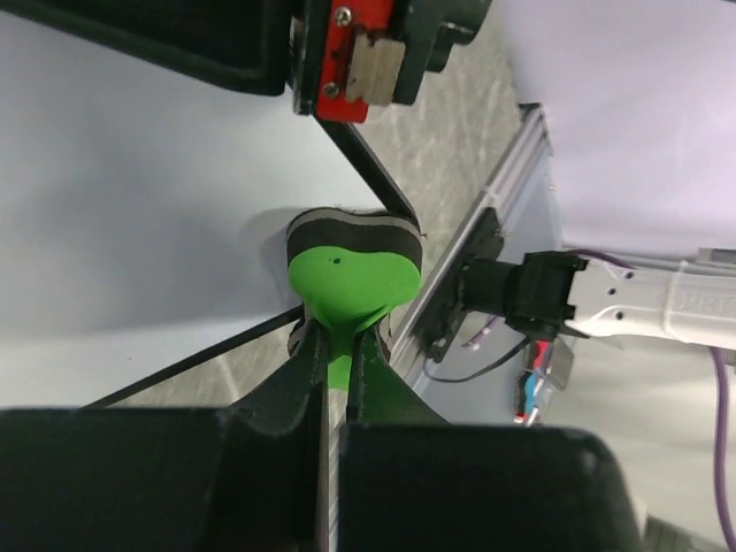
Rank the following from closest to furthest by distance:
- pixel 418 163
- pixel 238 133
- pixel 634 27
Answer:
pixel 238 133 < pixel 418 163 < pixel 634 27

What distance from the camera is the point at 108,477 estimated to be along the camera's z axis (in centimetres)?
3.1

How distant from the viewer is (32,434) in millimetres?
33

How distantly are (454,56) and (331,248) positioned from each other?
415 millimetres

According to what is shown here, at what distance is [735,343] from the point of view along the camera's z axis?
32.3 centimetres

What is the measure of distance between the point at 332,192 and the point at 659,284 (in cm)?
35.1

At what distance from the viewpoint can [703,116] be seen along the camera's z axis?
0.536m

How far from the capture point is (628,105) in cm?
57.2

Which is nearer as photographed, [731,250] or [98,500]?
[98,500]

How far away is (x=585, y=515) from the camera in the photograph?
0.097 feet

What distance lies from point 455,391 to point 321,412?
0.533 metres

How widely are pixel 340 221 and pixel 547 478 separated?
0.330ft

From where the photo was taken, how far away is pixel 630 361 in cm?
83.0

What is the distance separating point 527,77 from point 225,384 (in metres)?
0.561

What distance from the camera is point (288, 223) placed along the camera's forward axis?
0.447 ft

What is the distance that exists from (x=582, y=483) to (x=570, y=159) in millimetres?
740

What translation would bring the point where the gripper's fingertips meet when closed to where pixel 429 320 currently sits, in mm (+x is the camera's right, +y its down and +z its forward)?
(76, 28, 348)

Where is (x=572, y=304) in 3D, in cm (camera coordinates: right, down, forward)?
(19.2, 2.3, 41.8)

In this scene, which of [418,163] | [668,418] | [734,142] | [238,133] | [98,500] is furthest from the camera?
[668,418]

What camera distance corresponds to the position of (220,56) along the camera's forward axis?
69mm

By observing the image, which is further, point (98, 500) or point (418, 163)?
point (418, 163)

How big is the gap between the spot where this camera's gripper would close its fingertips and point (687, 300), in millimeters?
326

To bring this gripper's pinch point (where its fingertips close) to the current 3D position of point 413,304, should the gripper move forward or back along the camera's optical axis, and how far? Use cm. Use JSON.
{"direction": "forward", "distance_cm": 33.6}

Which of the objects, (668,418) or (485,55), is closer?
(485,55)

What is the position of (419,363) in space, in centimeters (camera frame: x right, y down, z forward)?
(5.9, 9.4, 50.1)

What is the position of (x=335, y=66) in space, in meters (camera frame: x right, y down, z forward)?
(-0.004, -0.030, 0.062)

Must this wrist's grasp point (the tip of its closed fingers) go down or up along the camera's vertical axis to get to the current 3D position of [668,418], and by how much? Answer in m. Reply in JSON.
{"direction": "down", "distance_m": 0.242}
